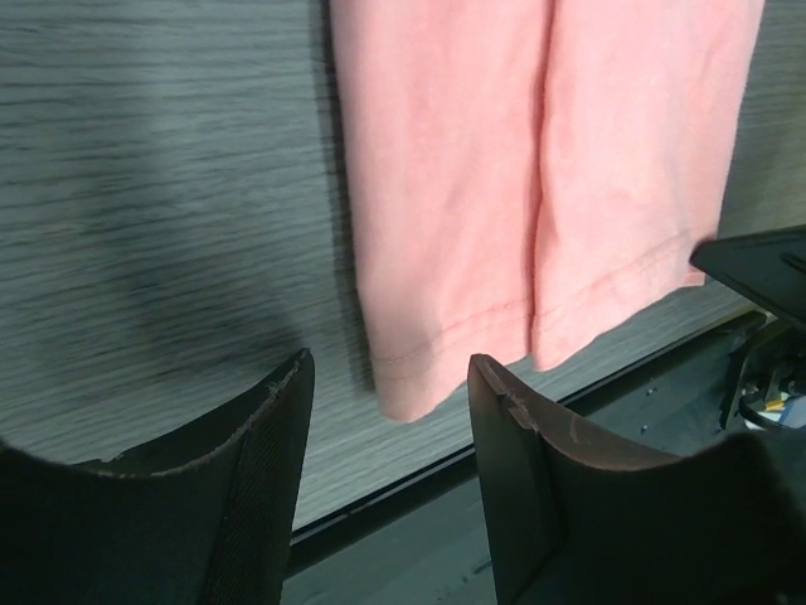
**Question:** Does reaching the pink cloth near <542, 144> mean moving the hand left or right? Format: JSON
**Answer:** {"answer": "right"}

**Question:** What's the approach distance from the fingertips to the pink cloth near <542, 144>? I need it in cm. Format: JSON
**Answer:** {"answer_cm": 6.7}

